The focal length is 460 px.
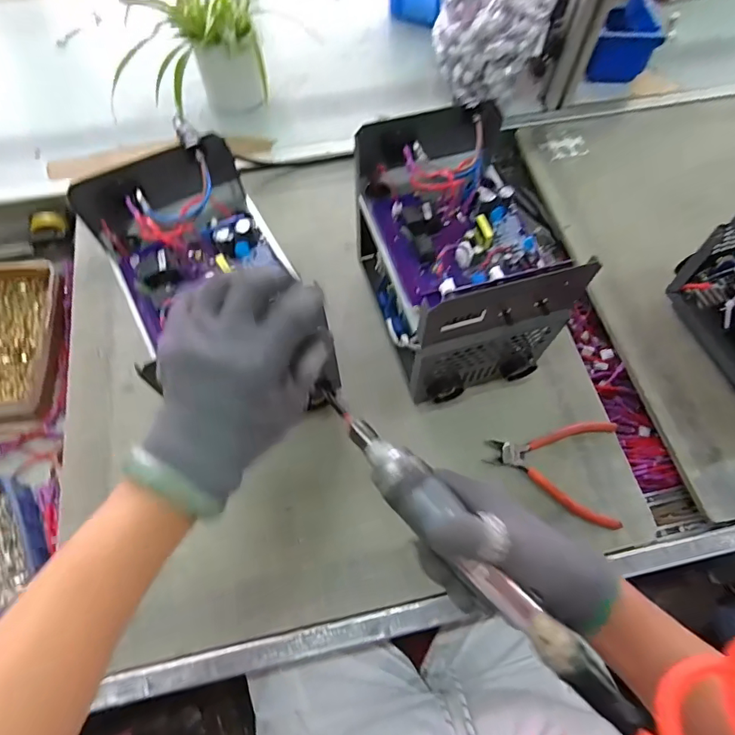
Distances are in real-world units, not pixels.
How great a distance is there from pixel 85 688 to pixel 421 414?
36.2cm

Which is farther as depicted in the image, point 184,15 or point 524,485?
point 184,15

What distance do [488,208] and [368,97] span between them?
1.562 ft

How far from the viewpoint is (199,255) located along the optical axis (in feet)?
1.45

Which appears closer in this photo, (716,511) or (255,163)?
(716,511)

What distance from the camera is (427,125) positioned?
456 millimetres

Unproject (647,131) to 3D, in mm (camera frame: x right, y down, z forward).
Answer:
(449, -379, 748)

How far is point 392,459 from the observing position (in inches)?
13.57

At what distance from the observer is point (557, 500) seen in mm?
472

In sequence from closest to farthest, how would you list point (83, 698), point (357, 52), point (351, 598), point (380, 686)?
point (83, 698)
point (351, 598)
point (380, 686)
point (357, 52)

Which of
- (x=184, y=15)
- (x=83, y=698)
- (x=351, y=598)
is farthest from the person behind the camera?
(x=184, y=15)

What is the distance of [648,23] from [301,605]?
90.5 cm

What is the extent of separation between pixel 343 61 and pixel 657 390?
2.287 ft

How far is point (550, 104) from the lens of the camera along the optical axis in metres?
0.72

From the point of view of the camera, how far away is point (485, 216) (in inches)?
16.95

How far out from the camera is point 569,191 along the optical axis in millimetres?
660

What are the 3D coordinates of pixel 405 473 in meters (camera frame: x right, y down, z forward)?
(0.028, 0.077, 0.334)

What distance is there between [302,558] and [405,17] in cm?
87.0

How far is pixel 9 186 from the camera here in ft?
2.27

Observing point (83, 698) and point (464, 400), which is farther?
point (464, 400)

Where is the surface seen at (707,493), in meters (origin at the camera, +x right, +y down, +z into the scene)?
(0.355, 0.132, 0.474)

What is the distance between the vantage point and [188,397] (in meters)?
0.26

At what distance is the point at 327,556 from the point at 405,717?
6.48 inches
